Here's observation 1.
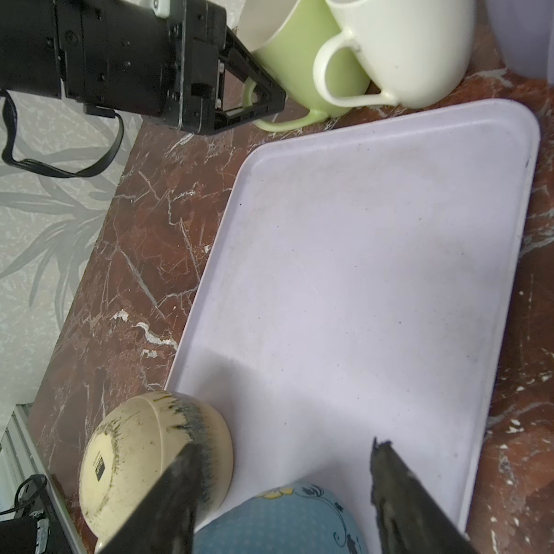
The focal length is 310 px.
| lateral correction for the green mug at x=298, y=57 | right |
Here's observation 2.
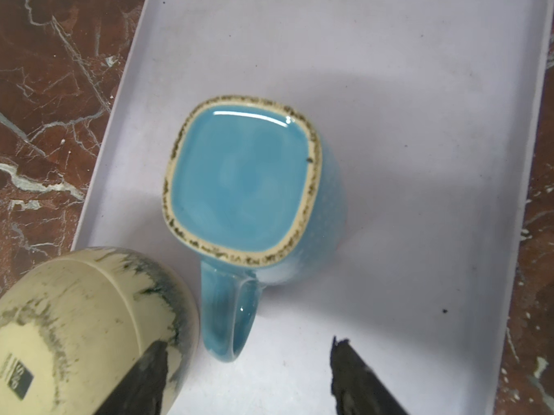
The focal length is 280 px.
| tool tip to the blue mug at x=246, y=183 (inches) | 2.2 |
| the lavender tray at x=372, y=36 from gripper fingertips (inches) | 7.9 |
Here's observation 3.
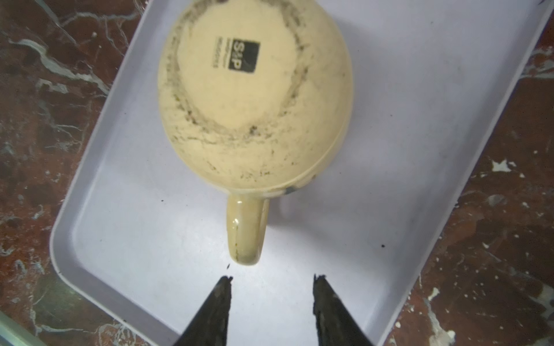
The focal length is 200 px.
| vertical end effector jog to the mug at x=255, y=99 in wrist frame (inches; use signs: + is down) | -3.1 |
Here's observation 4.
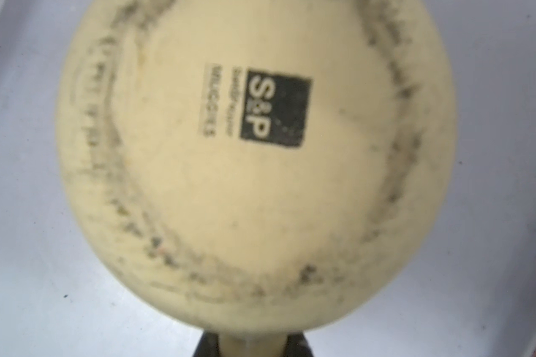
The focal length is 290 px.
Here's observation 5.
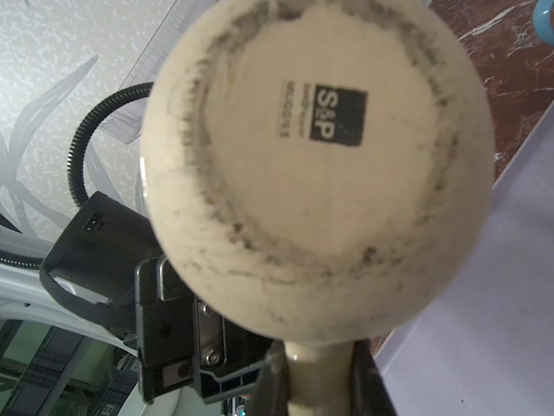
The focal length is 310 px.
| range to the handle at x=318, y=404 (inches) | 2.6 |
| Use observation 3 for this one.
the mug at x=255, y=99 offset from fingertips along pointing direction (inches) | 0.5 |
